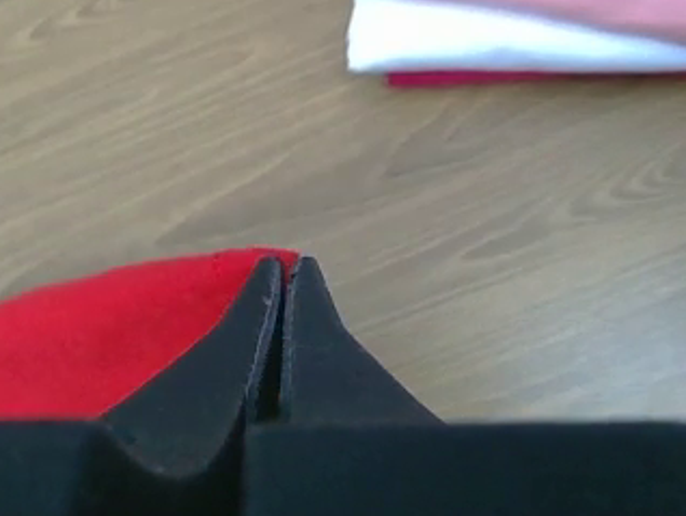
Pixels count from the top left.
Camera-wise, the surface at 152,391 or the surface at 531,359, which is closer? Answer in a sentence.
The surface at 152,391 sits closer.
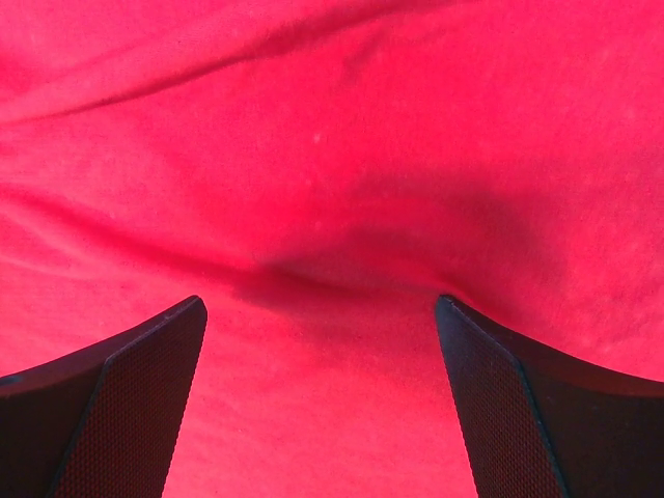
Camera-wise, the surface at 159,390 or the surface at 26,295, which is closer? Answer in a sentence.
The surface at 159,390 sits closer.
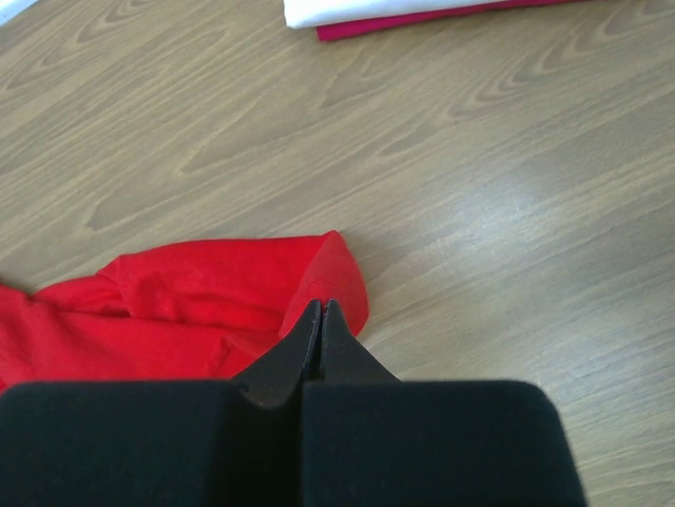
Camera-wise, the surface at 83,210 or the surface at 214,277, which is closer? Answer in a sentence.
The surface at 214,277 sits closer.
